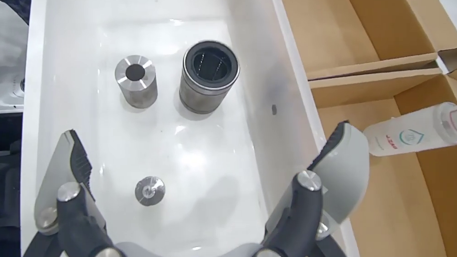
For someone standing across from the camera and looking straight back at it, is the small white spray bottle near <423, 133> to the left or right of the silver cylinder near <137, 80>?
[A] right
[B] left
Answer:
[B] left
With x counting up from the image's left edge, would assigning the small white spray bottle near <423, 133>'s x to the silver cylinder near <137, 80> by mistake give an x that is too small or too large?
[A] too small
[B] too large
Answer:
[B] too large
Using the usual image convention with the origin at the top-left corner, which has a smaller row index: the silver cylinder near <137, 80> or the small white spray bottle near <423, 133>?
[A] the silver cylinder
[B] the small white spray bottle
Answer:
[A] the silver cylinder
